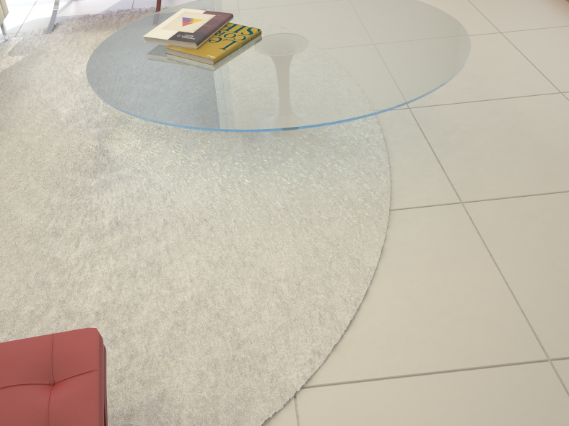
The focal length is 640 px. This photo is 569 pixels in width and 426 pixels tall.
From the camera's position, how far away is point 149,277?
6.93ft

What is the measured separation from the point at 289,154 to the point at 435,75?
68 centimetres

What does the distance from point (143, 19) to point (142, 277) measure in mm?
1343

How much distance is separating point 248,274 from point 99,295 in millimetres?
482

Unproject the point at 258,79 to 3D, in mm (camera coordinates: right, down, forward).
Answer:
(-97, -491, 2316)

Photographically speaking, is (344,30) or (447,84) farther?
(447,84)

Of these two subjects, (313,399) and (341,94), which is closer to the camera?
(313,399)

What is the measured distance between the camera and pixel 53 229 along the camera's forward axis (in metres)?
2.32

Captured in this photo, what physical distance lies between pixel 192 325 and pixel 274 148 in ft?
3.22

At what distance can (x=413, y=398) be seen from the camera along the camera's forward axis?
1.73 meters

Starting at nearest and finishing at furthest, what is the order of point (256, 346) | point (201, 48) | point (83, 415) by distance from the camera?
point (83, 415)
point (256, 346)
point (201, 48)

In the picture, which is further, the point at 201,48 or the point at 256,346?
the point at 201,48

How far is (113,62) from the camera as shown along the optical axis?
2501 millimetres

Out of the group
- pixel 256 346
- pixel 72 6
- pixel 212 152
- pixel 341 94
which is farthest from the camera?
pixel 72 6

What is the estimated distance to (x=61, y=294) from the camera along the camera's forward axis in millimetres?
2070

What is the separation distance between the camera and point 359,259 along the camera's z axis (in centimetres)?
213

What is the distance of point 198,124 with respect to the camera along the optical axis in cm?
209

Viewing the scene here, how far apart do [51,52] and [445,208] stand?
2455 mm

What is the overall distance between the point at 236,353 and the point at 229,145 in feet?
3.56

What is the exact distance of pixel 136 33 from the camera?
272 cm

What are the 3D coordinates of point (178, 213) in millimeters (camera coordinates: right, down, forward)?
(-392, 2, 2361)

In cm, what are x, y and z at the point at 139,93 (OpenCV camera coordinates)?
(-53, -44, 228)

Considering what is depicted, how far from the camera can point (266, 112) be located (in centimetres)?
212
